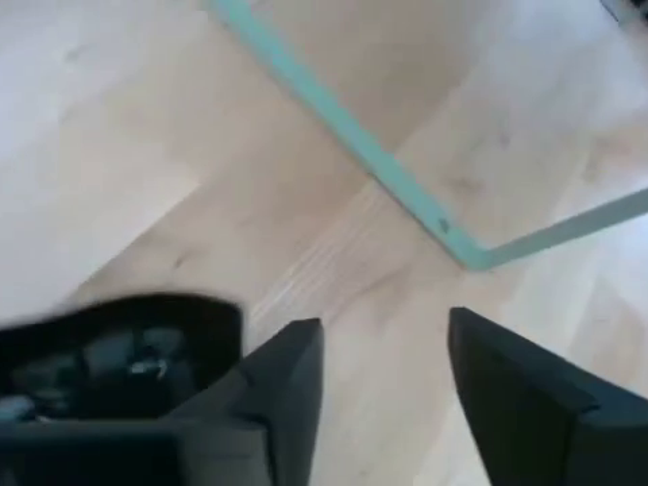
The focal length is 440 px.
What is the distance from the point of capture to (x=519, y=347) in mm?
79

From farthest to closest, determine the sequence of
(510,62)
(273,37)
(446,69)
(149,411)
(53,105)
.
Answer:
(510,62) → (446,69) → (273,37) → (53,105) → (149,411)

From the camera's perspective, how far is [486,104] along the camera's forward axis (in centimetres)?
24.8

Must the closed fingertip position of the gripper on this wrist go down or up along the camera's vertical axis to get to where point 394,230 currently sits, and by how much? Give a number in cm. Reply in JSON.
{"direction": "up", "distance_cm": 2.6}

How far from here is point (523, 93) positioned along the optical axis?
0.872ft

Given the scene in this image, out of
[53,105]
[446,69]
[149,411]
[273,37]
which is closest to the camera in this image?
[149,411]

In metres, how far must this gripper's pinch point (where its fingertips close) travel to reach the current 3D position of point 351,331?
0.067

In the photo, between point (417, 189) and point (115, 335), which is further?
point (417, 189)

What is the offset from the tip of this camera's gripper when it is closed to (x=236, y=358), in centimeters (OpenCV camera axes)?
(-4.4, 1.9, 4.0)

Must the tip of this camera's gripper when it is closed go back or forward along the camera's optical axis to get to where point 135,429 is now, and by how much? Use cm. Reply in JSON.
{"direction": "back", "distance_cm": 7.3}

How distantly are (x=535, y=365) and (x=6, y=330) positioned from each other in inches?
5.46

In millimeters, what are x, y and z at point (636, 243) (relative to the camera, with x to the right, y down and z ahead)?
(204, 0, 274)

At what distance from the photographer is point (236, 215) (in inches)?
6.63

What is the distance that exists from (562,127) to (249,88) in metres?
0.204

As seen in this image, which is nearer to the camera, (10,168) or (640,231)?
(10,168)

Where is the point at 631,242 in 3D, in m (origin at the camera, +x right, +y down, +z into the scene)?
(0.198, 0.000, 0.272)

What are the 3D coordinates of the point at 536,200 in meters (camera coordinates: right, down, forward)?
(0.121, -0.024, 0.244)

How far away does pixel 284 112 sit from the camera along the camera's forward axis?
7.47 inches

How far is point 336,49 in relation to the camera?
212 millimetres

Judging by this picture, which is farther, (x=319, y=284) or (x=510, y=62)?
(x=510, y=62)

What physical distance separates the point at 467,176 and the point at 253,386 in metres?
0.188

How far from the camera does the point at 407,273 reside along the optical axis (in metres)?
0.193

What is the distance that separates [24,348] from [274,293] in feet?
0.256

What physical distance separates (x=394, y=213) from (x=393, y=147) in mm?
34

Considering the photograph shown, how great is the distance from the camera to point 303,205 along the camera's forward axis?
7.13 inches

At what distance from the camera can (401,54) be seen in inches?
9.03

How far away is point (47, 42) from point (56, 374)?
4.52 inches
